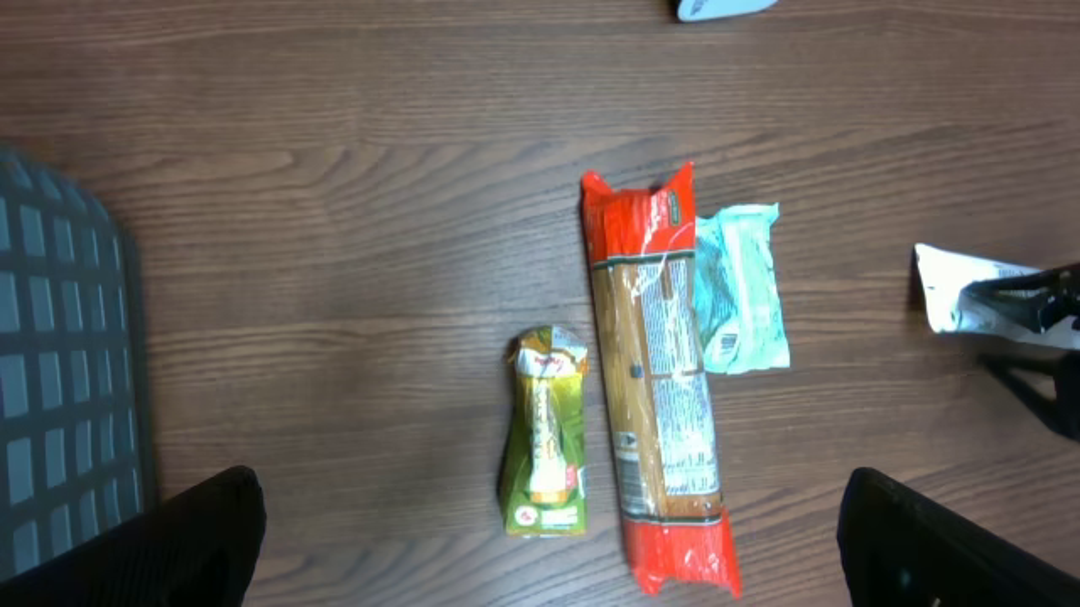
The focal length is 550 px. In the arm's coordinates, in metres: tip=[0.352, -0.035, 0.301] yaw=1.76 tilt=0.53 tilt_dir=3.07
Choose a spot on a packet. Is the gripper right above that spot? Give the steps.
Packet: at (638, 220)
Going straight down, the gripper lands at: (477, 374)
Gap right in the picture ~ 0.105 m
Gap up in the picture ~ 0.108 m
Picture right, in the arm's axes = (cos(yaw), sin(yaw)) = (cos(1.76), sin(1.76)) = (-0.188, 0.982)
Picture up, in the arm's axes = (-sin(yaw), cos(yaw)) = (-0.982, -0.188)
Move = gap right * picture right + gap up * picture up = 0.105 * (-0.188, 0.982) + 0.108 * (-0.982, -0.188) = (-0.126, 0.083) m
Goal = tip + move = (0.352, -0.035) + (-0.126, 0.083) = (0.226, 0.048) m
Distance to move = sqrt((-0.126)**2 + 0.083**2) = 0.151 m
Lined up (within 0.02 m)? 0.151 >= 0.02, so no
